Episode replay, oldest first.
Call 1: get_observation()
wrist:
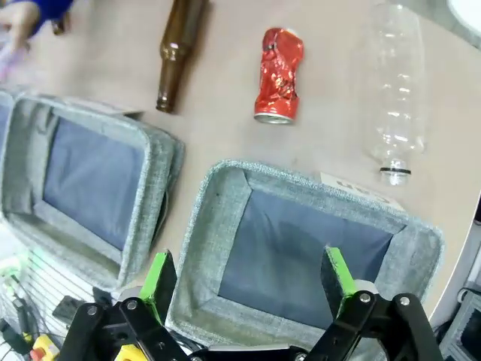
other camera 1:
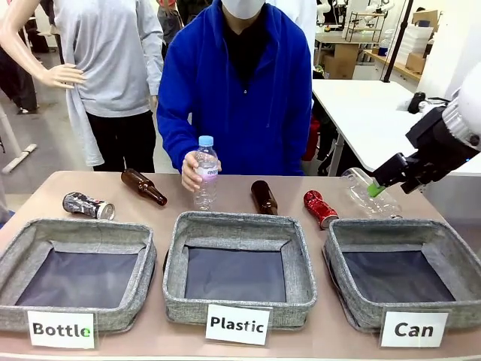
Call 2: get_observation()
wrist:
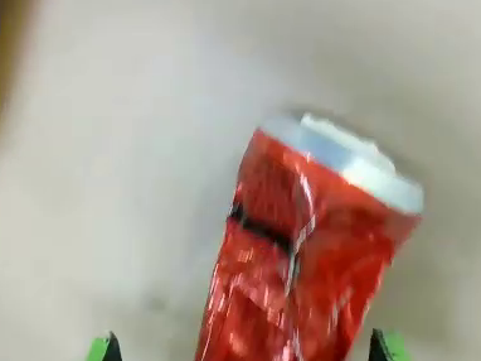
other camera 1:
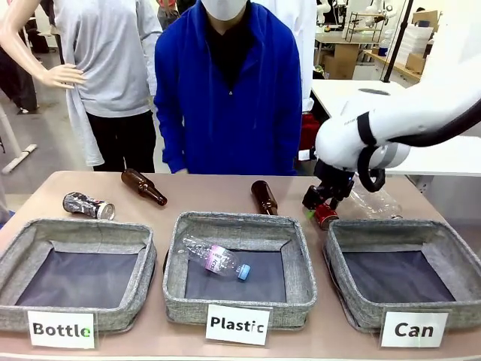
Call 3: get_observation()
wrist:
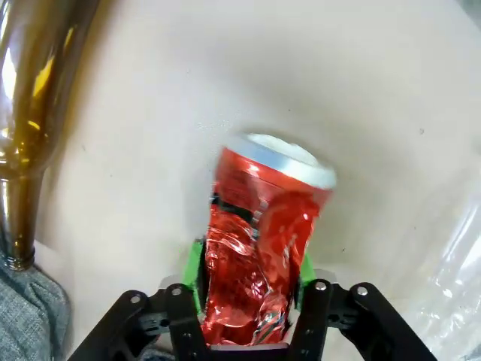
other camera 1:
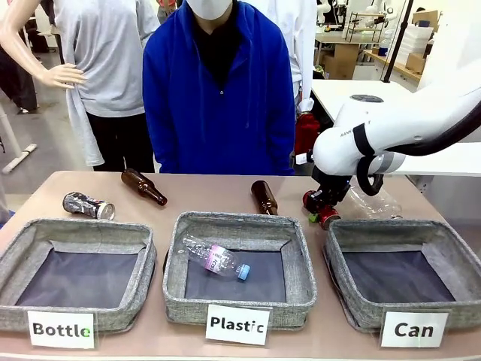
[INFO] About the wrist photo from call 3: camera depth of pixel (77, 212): 154 millimeters
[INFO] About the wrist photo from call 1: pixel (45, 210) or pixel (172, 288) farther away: pixel (45, 210)
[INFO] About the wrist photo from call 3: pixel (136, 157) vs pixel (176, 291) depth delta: 36 millimeters
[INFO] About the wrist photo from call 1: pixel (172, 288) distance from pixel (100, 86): 395 millimeters
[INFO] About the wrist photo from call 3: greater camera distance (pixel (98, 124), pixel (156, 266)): pixel (156, 266)
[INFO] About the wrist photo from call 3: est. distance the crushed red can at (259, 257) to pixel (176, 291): 40 millimeters
